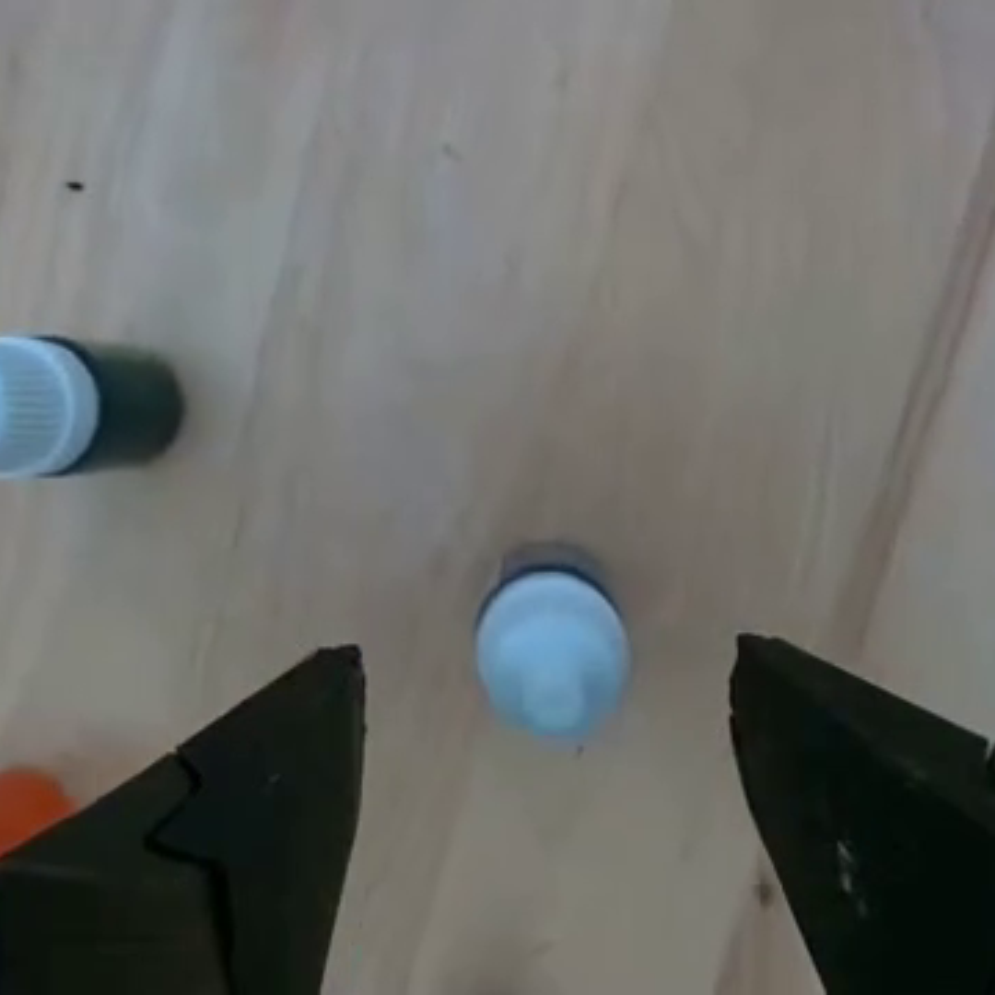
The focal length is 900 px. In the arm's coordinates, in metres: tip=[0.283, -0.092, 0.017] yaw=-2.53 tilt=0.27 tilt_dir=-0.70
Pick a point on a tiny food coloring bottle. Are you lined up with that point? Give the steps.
Tiny food coloring bottle: pixel (551, 656)
Where the gripper would land: (540, 662)
Error right in the image ≈ 0.001 m
Error up in the image ≈ 0.003 m
Image right, in the arm's axes = (cos(yaw), sin(yaw)) = (cos(-2.53), sin(-2.53)) = (-0.819, -0.574)
Image up, in the arm's axes = (-sin(yaw), cos(yaw)) = (0.574, -0.819)
Move = error right × image right + error up × image up = 0.001 × (-0.819, -0.574) + 0.003 × (0.574, -0.819) = (0.001, -0.003) m
Goal = tip + move = (0.283, -0.092) + (0.001, -0.003) = (0.284, -0.095) m
Distance to move = √(0.001² + (-0.003)²) = 0.003 m
Lined up (within 0.02 m)? 0.003 < 0.02, so yes
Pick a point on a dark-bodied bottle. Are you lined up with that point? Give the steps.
Dark-bodied bottle: pixel (20, 407)
Where the gripper would land: (540, 662)
Error right in the image ≈ -0.060 m
Error up in the image ≈ 0.031 m
Image right, in the arm's axes = (cos(yaw), sin(yaw)) = (cos(-2.53), sin(-2.53)) = (-0.819, -0.574)
Image up, in the arm's axes = (-sin(yaw), cos(yaw)) = (0.574, -0.819)
Move = error right × image right + error up × image up = -0.060 × (-0.819, -0.574) + 0.031 × (0.574, -0.819) = (0.067, 0.009) m
Goal = tip + move = (0.283, -0.092) + (0.067, 0.009) = (0.350, -0.083) m
Distance to move = √(0.067² + 0.009²) = 0.068 m
Lined up (within 0.02 m)? 0.068 ≥ 0.02, so no
